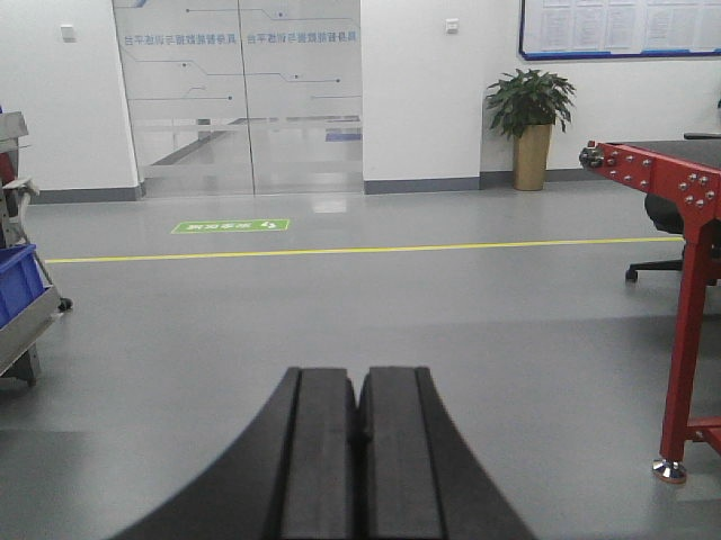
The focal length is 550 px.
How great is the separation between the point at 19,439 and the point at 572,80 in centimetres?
433.9

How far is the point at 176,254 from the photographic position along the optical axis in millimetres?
3117

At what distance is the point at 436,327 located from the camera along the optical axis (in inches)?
86.04

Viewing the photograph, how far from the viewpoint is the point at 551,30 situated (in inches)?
170.67

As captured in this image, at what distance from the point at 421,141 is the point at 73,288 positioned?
8.959 feet

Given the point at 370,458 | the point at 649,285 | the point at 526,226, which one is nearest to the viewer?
the point at 370,458

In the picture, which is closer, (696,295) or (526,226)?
(696,295)

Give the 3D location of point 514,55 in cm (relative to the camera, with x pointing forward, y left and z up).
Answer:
(438.4, -130.8, 148.1)

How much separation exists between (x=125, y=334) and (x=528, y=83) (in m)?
3.366

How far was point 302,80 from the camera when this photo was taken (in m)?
4.234

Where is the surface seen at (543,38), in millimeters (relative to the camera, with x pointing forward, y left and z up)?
(4351, -1523, 1599)

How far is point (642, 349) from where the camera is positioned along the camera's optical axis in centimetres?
199.1

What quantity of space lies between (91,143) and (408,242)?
101.75 inches

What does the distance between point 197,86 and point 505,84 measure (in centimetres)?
232.7

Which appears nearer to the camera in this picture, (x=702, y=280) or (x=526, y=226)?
(x=702, y=280)

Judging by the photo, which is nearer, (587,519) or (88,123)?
(587,519)

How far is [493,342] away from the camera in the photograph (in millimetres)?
2061

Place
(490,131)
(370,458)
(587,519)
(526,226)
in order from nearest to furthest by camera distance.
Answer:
(370,458) → (587,519) → (526,226) → (490,131)

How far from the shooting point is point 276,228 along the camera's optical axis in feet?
11.719

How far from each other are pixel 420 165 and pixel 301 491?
14.519 feet

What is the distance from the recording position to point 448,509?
0.251 feet

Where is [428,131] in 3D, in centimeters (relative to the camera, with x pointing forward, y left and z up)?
(434.3, -63.7, 88.8)

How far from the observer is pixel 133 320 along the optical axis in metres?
2.312
